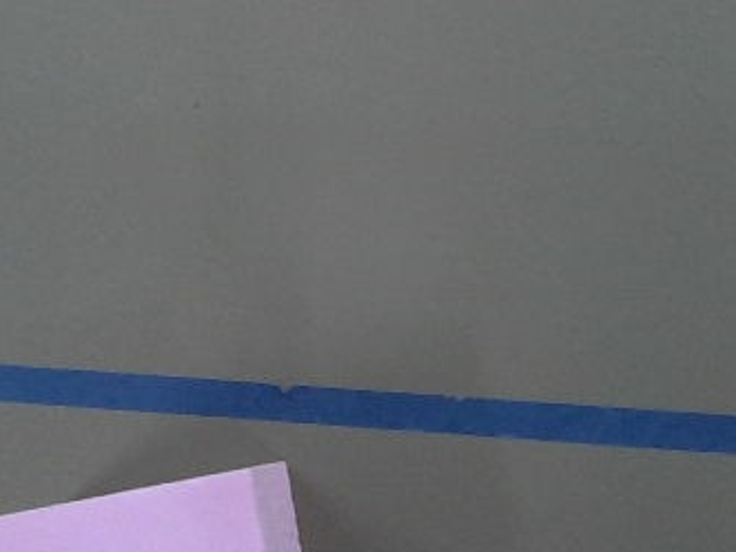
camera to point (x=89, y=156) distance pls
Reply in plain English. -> The depth is 0.292 m.
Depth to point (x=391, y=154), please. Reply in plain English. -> 0.288 m from the camera.
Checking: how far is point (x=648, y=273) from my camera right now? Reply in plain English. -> Roughly 0.280 m from the viewpoint.
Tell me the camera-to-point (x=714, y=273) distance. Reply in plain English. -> 0.279 m from the camera.
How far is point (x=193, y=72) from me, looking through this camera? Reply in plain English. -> I'd estimate 0.294 m.
